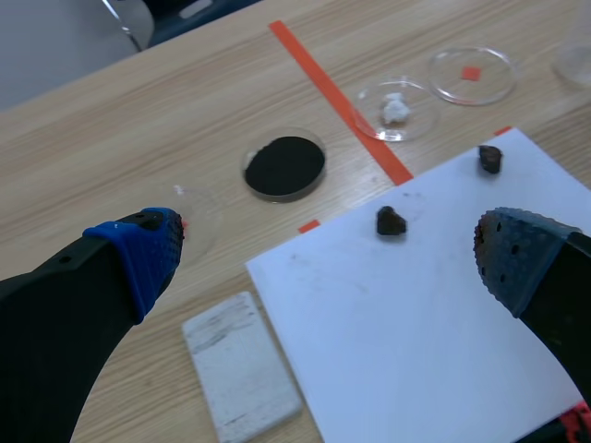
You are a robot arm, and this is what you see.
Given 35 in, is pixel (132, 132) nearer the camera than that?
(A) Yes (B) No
(A)
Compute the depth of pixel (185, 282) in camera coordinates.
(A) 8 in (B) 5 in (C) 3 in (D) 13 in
(D)
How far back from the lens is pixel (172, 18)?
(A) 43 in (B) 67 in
(A)
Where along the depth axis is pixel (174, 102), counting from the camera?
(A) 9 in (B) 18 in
(B)
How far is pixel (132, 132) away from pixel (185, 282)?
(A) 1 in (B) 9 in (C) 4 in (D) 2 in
(B)
